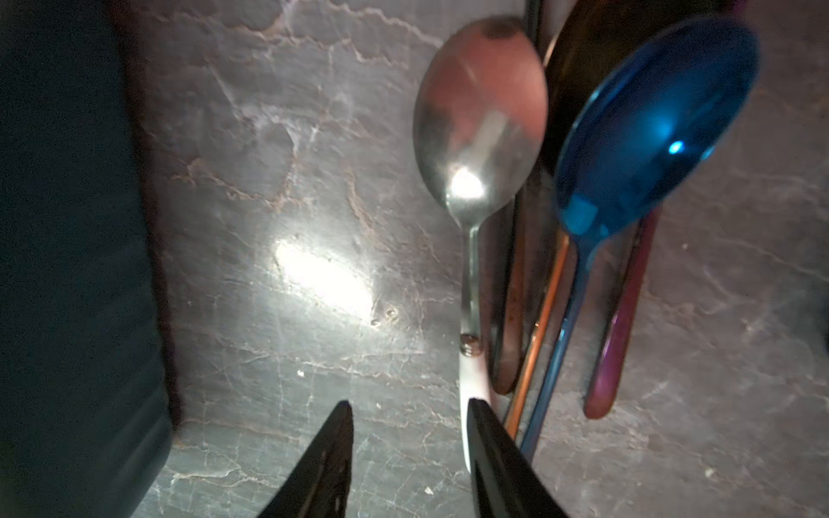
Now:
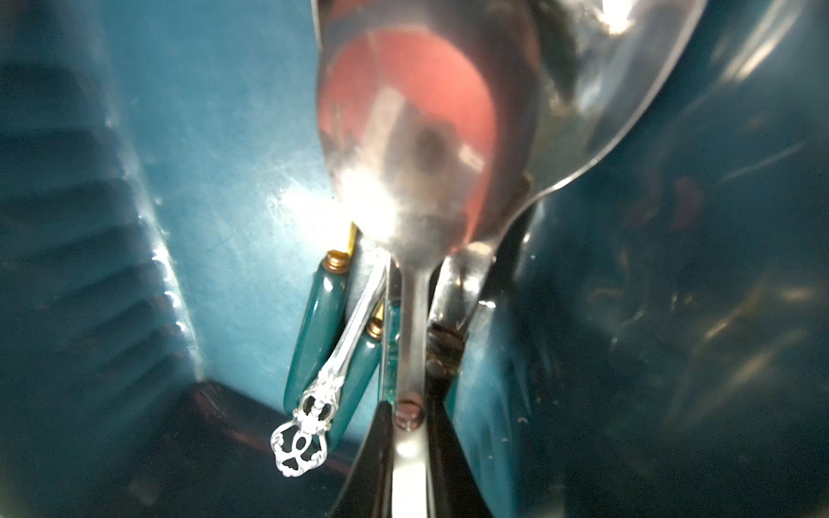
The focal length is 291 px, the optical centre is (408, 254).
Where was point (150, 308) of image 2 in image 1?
out of view
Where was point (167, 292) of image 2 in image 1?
out of view
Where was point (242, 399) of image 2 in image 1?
out of view
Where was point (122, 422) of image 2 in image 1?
out of view
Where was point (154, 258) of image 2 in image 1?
out of view
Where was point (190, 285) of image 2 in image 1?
out of view
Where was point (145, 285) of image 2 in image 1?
out of view
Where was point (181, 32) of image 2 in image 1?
out of view
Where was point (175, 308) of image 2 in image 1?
out of view
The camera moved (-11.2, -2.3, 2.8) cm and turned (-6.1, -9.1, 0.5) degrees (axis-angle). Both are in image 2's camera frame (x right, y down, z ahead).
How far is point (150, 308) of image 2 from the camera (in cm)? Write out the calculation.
Same point in image 1: out of view, so can't triangulate
Depth by eye ≈ 11.9 cm
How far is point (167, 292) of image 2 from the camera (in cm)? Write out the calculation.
Same point in image 1: out of view, so can't triangulate
Depth by eye ≈ 12.3 cm
